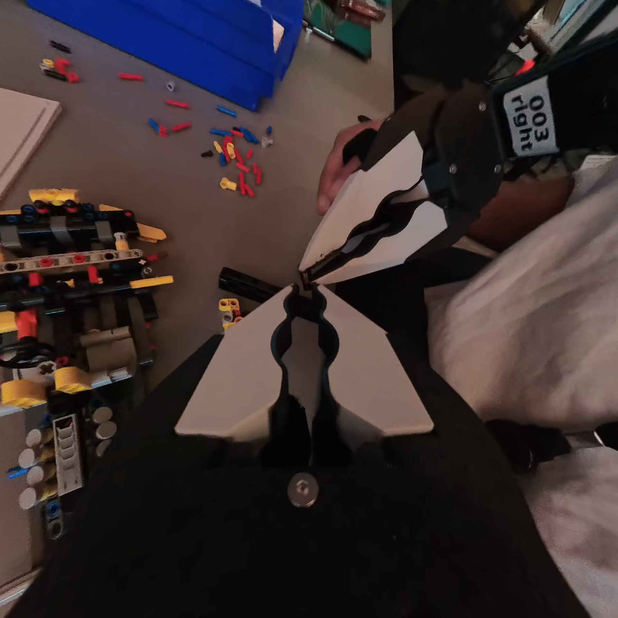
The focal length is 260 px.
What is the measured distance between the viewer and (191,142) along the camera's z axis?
28.9 cm

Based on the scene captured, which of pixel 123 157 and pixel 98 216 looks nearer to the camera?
pixel 98 216

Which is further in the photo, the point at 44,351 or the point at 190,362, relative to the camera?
the point at 44,351

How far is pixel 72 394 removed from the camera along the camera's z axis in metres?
0.124

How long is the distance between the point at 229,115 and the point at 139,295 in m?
0.291

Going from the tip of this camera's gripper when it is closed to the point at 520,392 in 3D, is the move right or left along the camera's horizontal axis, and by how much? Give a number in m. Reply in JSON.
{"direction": "right", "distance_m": 0.144}

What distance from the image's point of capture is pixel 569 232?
197mm

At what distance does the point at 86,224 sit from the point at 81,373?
11.9cm

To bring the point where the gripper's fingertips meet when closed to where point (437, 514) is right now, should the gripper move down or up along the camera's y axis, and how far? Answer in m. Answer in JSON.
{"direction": "down", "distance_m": 0.051}

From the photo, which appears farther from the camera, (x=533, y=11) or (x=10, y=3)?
(x=533, y=11)

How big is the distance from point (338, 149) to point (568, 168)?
4087 millimetres

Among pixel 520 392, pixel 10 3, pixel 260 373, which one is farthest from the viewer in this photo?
pixel 10 3

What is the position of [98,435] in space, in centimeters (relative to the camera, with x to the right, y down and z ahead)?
(-10.1, 6.1, 12.4)

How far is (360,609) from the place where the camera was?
0.037 meters

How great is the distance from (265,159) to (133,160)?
141mm

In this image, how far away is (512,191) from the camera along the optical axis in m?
0.280

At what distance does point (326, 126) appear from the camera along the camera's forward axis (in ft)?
1.329

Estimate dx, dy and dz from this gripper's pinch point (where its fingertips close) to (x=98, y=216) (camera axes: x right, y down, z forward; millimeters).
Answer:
(-154, -53, 37)

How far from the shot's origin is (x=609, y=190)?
0.655ft

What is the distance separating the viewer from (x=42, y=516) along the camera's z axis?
13.4 cm

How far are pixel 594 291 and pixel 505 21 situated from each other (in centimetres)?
108.5

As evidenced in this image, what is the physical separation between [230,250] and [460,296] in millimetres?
215

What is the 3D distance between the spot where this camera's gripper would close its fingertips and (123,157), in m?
0.242

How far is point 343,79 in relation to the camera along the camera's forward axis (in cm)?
50.6

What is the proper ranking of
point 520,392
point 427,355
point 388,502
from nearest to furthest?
point 388,502, point 520,392, point 427,355

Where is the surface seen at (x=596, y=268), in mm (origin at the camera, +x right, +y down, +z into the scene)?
(184, -26, 166)

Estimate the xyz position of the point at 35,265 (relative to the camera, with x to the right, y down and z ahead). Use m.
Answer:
(-0.170, -0.027, 0.161)
